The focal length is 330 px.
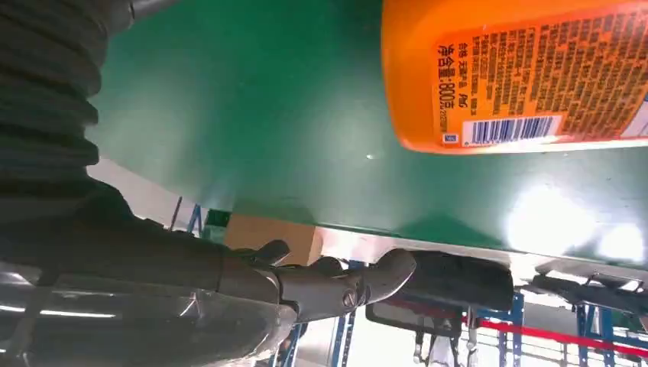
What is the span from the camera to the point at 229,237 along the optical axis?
0.744m

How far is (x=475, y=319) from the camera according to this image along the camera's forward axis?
221.0 centimetres

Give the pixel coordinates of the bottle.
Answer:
(528, 73)
